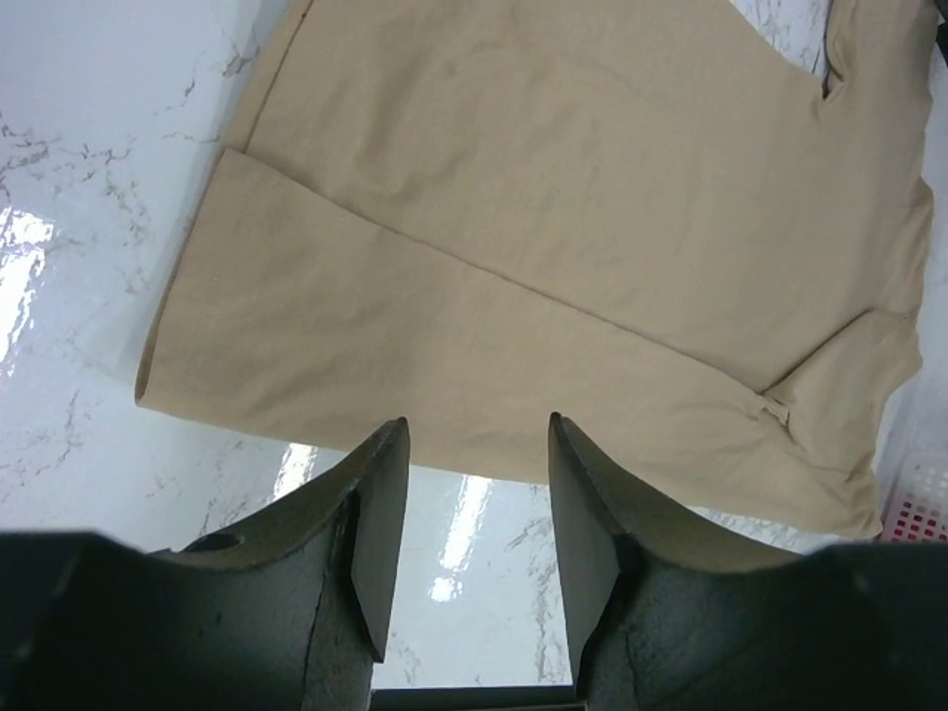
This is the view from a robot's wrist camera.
(1) Under 90mm from my fingertips to the tan cloth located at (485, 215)?
A. No
B. Yes
Solution: A
